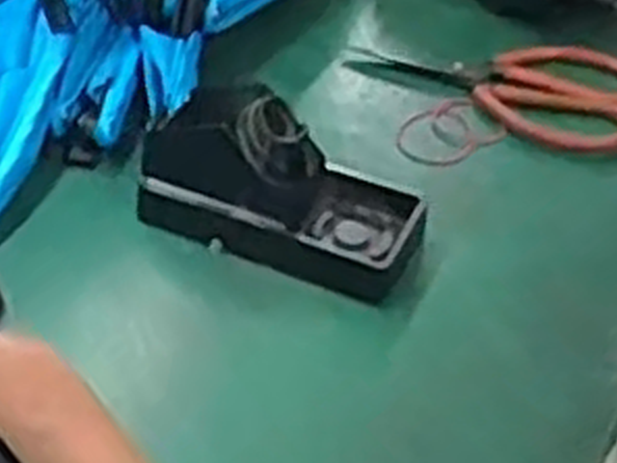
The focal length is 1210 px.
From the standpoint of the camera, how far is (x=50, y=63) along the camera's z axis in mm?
701

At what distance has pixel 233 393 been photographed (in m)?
0.583

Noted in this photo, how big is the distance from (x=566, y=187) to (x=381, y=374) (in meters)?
0.175

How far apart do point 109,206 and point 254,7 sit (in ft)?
0.597

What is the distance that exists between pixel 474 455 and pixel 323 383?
0.080m

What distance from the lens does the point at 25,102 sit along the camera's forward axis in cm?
68.6

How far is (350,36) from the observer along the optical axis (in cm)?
80.6

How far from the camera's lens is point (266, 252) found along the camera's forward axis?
2.156 ft

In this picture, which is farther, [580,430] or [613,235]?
[613,235]

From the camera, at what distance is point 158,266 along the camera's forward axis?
651 millimetres

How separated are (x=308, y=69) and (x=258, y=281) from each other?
0.635 ft

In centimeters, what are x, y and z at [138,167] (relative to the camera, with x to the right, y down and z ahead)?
(-9.7, -3.7, 68.3)

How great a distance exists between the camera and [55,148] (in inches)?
28.16

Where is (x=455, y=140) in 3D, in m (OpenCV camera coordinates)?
(0.089, -0.056, 0.740)

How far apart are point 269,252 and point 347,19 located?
232 millimetres

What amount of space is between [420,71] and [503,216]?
0.428ft

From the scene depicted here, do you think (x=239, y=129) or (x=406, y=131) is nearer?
(x=239, y=129)

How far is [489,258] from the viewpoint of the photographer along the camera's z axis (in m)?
0.663

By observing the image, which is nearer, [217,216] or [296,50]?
[217,216]

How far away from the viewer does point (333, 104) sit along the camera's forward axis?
0.756 metres

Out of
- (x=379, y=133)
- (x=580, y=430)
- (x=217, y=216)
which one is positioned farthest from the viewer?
(x=379, y=133)

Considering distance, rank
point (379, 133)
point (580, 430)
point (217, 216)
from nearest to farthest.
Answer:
point (580, 430) → point (217, 216) → point (379, 133)

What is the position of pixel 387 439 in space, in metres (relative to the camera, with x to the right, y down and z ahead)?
(0.037, 0.098, 0.583)
